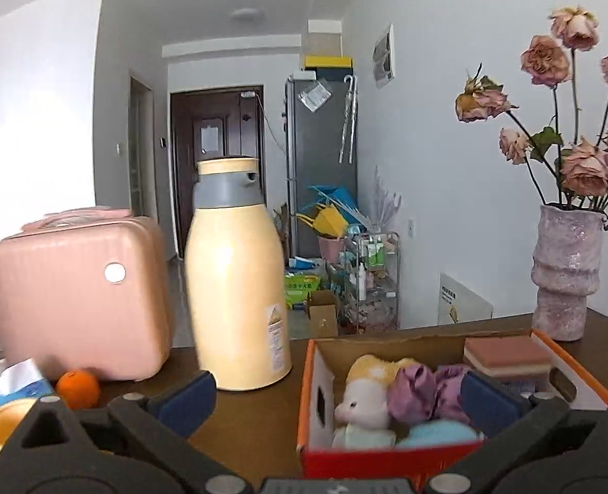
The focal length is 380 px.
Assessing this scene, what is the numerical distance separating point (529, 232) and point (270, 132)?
390.3 cm

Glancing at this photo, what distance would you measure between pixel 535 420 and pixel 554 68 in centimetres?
49.5

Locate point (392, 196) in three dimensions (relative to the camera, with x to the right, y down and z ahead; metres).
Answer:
(0.517, -0.304, 2.214)

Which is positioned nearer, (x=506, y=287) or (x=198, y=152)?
(x=506, y=287)

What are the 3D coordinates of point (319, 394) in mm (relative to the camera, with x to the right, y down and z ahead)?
(16, 163, 404)

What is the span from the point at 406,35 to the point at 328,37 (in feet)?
6.186

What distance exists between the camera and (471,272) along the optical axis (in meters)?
1.329

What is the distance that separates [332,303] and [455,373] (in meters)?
1.874

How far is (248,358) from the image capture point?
489mm

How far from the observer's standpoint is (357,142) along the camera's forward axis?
9.730 feet

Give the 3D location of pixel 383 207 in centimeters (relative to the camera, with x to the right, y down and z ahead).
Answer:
(50.0, -25.2, 240.2)

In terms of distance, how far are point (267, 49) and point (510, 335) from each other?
4485 mm

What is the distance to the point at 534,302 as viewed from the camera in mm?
952

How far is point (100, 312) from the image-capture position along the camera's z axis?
0.472 m

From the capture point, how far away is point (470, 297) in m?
1.317

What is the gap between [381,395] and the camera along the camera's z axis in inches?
15.37

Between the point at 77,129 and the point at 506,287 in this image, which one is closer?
the point at 506,287

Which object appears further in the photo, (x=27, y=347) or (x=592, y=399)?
(x=27, y=347)

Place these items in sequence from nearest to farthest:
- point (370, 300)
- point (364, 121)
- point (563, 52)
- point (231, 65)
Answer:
point (563, 52)
point (370, 300)
point (364, 121)
point (231, 65)

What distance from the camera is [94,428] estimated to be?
7.8 centimetres

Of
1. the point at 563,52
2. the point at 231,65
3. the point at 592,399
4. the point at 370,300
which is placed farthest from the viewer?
the point at 231,65

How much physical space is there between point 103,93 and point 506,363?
3.006 meters

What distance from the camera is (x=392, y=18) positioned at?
75.71 inches
